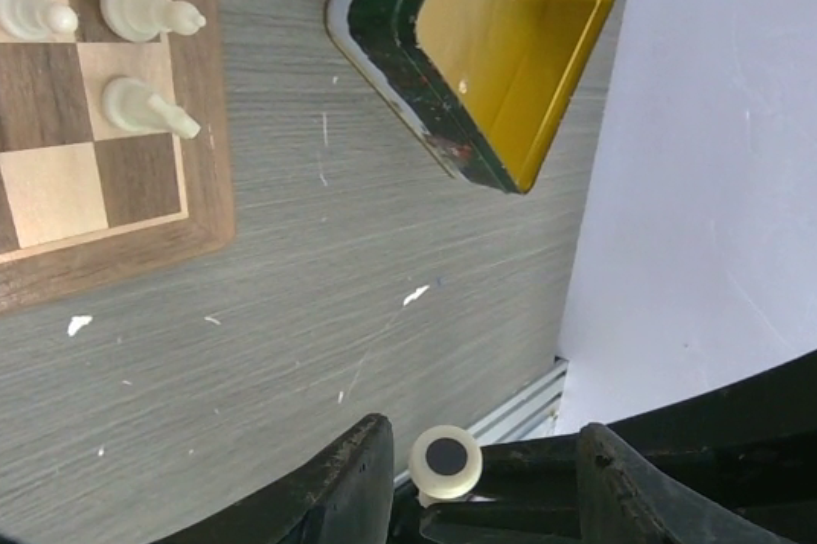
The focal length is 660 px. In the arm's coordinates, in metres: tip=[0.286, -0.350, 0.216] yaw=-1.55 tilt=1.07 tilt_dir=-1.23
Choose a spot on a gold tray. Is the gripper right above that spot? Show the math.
Gold tray: at (502, 55)
Spot straight below the gripper: (48, 262)
Gap right in the image ≈ 0.328 m
Gap up in the image ≈ 0.015 m
Image right, in the arm's axes = (cos(yaw), sin(yaw)) = (cos(-1.55), sin(-1.55)) = (0.021, -1.000)
Image up, in the arm's axes = (-sin(yaw), cos(yaw)) = (1.000, 0.021)
Move = gap right × image right + gap up × image up = 0.328 × (0.021, -1.000) + 0.015 × (1.000, 0.021) = (0.022, -0.328) m
New position = tip + move = (0.286, -0.350) + (0.022, -0.328) = (0.308, -0.678) m
Length of the move = √(0.022² + (-0.328)²) = 0.329 m
Lined up (within 0.02 m)? 0.329 ≥ 0.02, so no
